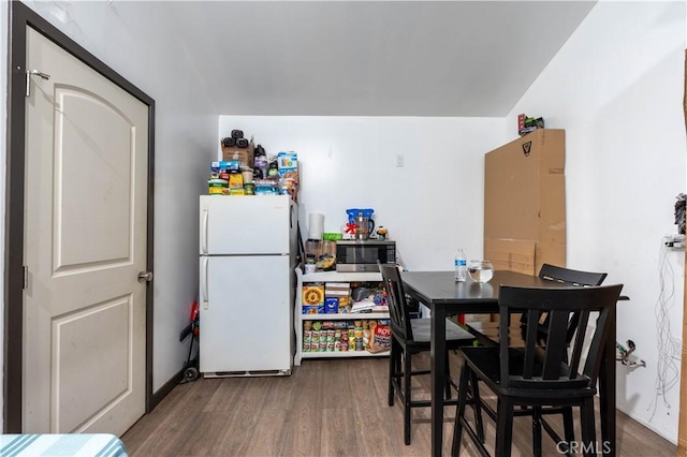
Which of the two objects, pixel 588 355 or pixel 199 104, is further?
pixel 199 104

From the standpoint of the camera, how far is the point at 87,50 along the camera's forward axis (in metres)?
1.46

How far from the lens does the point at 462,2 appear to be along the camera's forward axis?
2.04m

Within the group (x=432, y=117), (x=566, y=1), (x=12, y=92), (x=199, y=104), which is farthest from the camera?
(x=432, y=117)

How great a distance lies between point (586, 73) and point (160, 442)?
12.2ft

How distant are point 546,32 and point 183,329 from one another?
369 cm

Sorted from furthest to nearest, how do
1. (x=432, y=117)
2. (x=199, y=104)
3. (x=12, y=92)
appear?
(x=432, y=117) → (x=199, y=104) → (x=12, y=92)

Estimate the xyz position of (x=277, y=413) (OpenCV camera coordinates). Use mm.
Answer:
(-427, 1197, 1921)

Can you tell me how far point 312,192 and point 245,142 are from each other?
2.79 feet

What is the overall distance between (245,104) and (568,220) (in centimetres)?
311

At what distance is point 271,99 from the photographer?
2.95 m

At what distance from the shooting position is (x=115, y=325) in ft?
5.45

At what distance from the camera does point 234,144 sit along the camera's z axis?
2852mm

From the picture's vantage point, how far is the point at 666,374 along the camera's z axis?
5.45ft

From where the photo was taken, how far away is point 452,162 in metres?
3.33

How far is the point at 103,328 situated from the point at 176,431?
745mm

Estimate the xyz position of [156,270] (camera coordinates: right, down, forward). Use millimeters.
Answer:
(-1276, 289, 2023)

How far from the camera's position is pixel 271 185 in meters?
2.60

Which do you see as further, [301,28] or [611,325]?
[301,28]

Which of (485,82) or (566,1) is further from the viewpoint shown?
(485,82)

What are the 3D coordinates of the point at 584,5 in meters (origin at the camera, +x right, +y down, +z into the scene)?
(1.70, -1.58, 2.10)

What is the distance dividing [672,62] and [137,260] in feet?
10.8

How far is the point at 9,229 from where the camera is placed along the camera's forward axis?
1.13 m
